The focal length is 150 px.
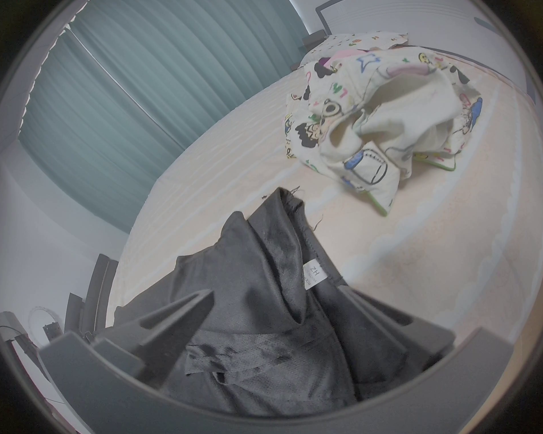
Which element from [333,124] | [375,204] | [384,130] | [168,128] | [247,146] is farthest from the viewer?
[168,128]

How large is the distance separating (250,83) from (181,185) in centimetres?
126.7

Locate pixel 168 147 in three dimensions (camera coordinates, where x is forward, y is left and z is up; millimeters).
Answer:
(1246, 1056, 716)

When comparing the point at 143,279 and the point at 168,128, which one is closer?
the point at 143,279

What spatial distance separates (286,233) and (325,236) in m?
0.04

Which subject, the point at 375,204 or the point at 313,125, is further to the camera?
the point at 313,125

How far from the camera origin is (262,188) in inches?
8.54

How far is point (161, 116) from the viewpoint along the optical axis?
101.7cm

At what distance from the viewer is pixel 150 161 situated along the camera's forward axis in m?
1.27

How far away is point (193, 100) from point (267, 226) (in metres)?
1.54

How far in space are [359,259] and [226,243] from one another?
0.462 ft

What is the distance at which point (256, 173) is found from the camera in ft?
0.81

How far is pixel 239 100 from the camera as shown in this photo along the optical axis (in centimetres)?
114.4

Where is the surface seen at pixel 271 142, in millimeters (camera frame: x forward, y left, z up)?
(284, -1, 152)

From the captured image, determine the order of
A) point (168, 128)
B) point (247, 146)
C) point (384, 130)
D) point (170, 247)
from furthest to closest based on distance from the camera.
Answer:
1. point (168, 128)
2. point (247, 146)
3. point (170, 247)
4. point (384, 130)

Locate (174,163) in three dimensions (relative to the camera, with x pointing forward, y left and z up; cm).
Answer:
(93.8, 71.5, 39.4)

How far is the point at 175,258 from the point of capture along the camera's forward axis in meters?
0.24

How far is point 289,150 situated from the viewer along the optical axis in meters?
0.22

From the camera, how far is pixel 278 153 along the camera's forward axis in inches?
9.82

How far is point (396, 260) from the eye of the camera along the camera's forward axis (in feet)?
0.30

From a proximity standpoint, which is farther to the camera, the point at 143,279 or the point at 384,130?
the point at 143,279

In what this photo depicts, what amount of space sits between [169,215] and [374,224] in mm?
463

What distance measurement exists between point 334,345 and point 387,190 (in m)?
0.12
